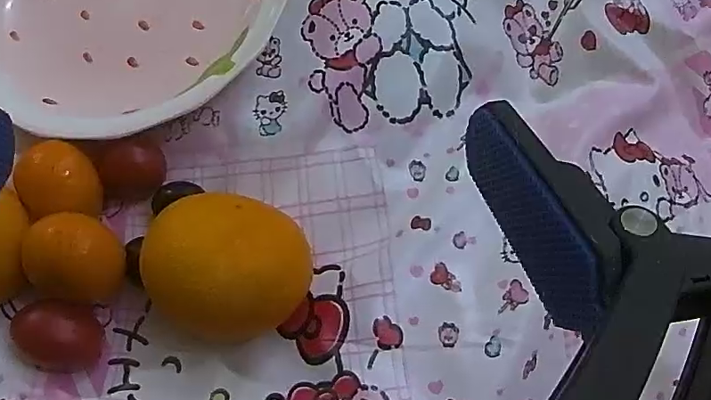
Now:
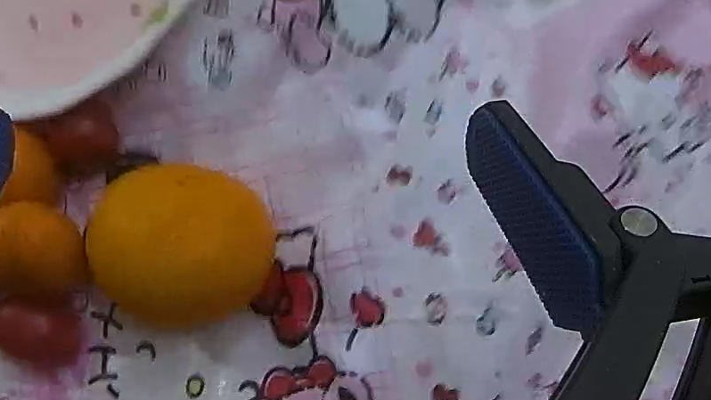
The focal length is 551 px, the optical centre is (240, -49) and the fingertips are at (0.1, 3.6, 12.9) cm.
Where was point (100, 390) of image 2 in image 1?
[119, 399]
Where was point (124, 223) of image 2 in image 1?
[182, 235]
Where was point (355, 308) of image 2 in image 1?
[376, 333]
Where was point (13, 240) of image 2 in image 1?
[60, 246]
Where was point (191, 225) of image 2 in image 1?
[246, 244]
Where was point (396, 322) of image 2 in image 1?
[413, 346]
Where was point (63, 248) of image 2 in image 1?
[108, 259]
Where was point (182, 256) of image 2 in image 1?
[238, 266]
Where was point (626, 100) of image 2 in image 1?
[611, 178]
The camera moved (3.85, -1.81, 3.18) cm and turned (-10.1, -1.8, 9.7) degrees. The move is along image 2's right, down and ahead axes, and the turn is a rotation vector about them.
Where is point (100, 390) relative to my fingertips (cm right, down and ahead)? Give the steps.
Match in image 1: (119, 399)
Lens distortion: large, but it mostly cancels out here
With the camera's turn undone = (119, 399) rotated by (10.1, 1.8, -9.7) degrees = (210, 266)
Parallax in y = 266 - 390 = -124 px
Pixels from centre = 266 - (-49) = 315 px
Depth = (focal length * move down - pixels from centre * move ahead) / parallax = (551 * (-1.81) - 315 * 3.18) / (-124) = (-997.31 - 1001.7) / (-124) = -1999.01 / (-124) = 16.1 cm
Right of the camera ~ -5.6 cm
Down from the camera ~ 17.4 cm
Offset = (right, down, depth) - fingertips = (-5.6, 17.4, 16.1) - (0.1, 3.6, 12.9) = (-5.7, 13.8, 3.2) cm
Between the fingers? no
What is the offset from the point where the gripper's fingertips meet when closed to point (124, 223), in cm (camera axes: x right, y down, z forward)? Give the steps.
Match in image 1: (182, 235)
Lens distortion: too large to triangulate
Estimated depth ~ 15.8 cm
Right of the camera ~ -3.7 cm
Down from the camera ~ 8.7 cm
Offset = (right, down, depth) - fingertips = (-3.7, 8.7, 15.8) - (0.1, 3.6, 12.9) = (-3.8, 5.1, 2.9) cm
Between the fingers? no
